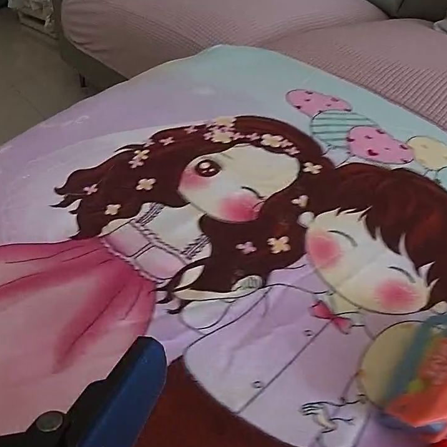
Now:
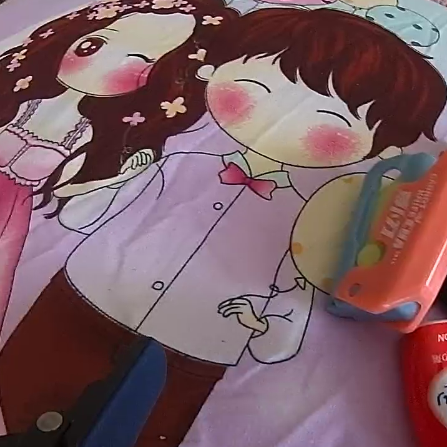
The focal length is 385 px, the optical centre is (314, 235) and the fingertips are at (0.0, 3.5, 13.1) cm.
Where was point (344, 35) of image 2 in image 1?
[415, 199]
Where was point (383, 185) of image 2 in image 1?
[432, 336]
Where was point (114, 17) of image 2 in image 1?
[229, 143]
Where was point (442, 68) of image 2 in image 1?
out of view
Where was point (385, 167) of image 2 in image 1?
[435, 321]
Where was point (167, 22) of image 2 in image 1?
[274, 161]
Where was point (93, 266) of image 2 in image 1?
[207, 360]
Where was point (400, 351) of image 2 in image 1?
out of view
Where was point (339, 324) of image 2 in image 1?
[386, 432]
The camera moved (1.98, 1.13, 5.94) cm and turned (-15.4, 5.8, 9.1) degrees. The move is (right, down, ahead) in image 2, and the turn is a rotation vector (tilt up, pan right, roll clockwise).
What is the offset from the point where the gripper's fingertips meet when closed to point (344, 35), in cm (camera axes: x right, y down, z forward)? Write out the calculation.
Same point in image 1: (415, 199)
Lens distortion: too large to triangulate
Depth by eye ≈ 22.5 cm
Right of the camera ≈ 1.9 cm
Down from the camera ≈ -12.9 cm
From the fingertips = (right, down, depth) - fingertips = (1.9, -12.9, 22.5) - (0.0, 3.5, 13.1) = (1.9, -16.4, 9.4) cm
If I closed now, would that point be between the fingertips? no
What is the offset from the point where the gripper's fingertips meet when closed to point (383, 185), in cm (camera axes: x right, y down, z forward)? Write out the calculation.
Same point in image 1: (432, 336)
Lens distortion: too large to triangulate
Depth by eye ≈ 15.6 cm
Right of the camera = (x - centre x) * depth / focal length = (383 - 314) * 15.6 / 385 = 2.8 cm
Down from the camera = (y - centre y) * depth / focal length = (185 - 235) * 15.6 / 385 = -2.0 cm
From the fingertips = (right, down, depth) - fingertips = (2.8, -2.0, 15.6) - (0.0, 3.5, 13.1) = (2.8, -5.5, 2.5) cm
If I closed now, would that point be between the fingertips? no
